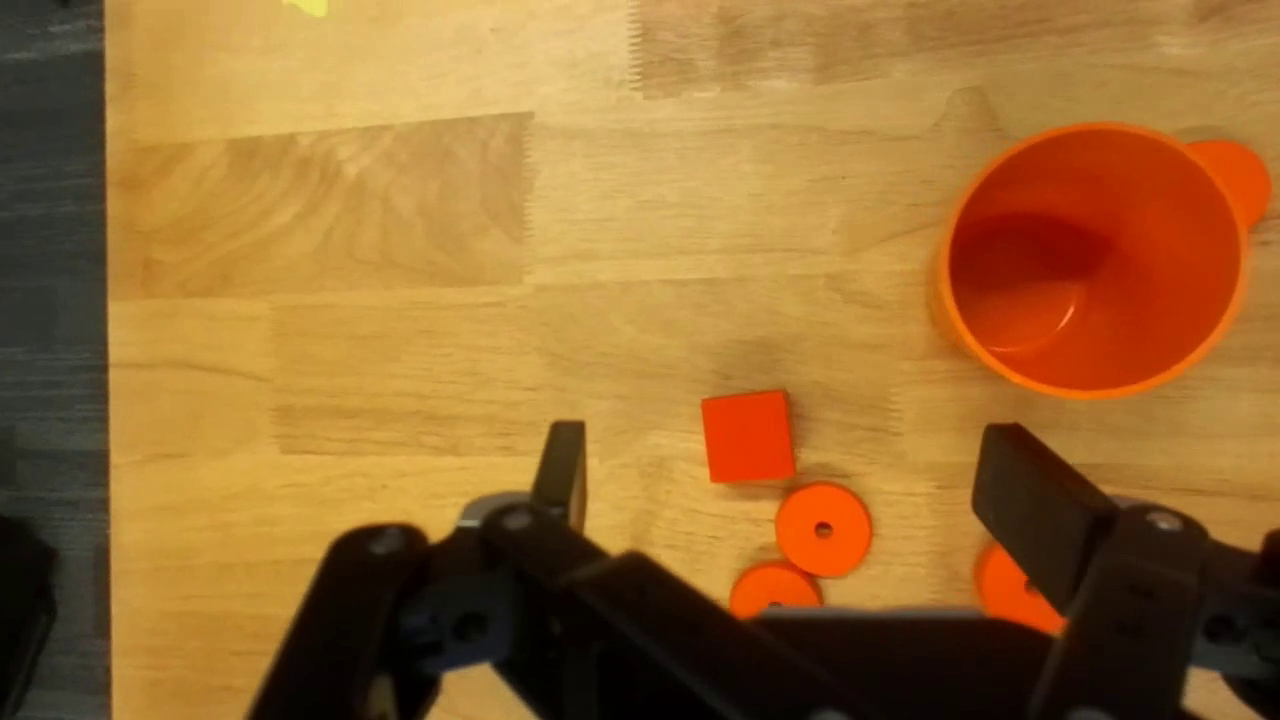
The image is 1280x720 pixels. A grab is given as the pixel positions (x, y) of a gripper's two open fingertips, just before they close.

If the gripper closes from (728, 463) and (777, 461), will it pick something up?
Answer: No

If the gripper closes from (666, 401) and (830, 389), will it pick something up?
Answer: Yes

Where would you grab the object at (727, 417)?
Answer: [[684, 439], [818, 425]]

